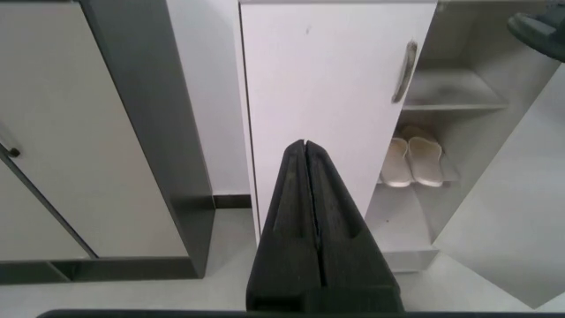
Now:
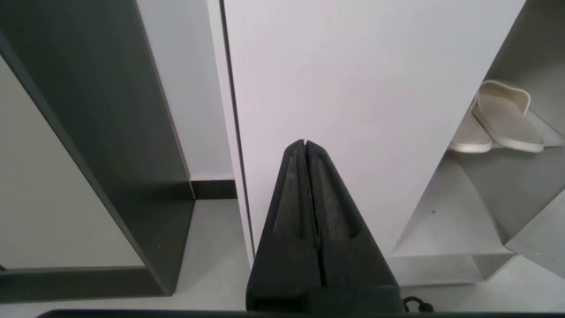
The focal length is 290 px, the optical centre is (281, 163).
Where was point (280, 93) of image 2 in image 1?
[279, 159]
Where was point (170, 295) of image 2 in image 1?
[201, 278]
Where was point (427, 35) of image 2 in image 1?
[355, 136]
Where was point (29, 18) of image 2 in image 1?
[149, 124]
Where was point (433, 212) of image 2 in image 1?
[387, 221]
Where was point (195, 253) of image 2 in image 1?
[217, 248]
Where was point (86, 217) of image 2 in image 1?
[157, 225]
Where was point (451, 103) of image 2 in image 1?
[374, 165]
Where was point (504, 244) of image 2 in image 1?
[431, 244]
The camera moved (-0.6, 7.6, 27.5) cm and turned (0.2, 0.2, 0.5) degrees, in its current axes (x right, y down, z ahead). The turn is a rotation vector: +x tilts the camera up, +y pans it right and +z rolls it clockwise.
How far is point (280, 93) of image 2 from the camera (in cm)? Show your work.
In image 1: (279, 159)
Lens distortion: small
Without the rotation = (279, 159) rotated by (-0.2, -0.2, -0.5) degrees = (278, 160)
Shift in y = 160 − 93 = 67 px
Pixels from centre = 160 − 163 = -3 px
Depth = (focal length × move down − pixels from centre × move ahead) / shift = (290 × 7.6 − (-3) × 27.5) / 67 = (2204 − (-82.5)) / 67 = 2286.5 / 67 = 34.1 cm
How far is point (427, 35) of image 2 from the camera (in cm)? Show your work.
In image 1: (355, 136)
Lens distortion: small
Without the rotation = (355, 136) rotated by (-0.2, -0.2, -0.5) degrees = (354, 136)
Shift in y = 136 − 35 = 101 px
Pixels from centre = 136 − 163 = -27 px
Depth = (focal length × move down − pixels from centre × move ahead) / shift = (290 × 7.6 − (-27) × 27.5) / 101 = (2204 − (-742.5)) / 101 = 2946.5 / 101 = 29.2 cm
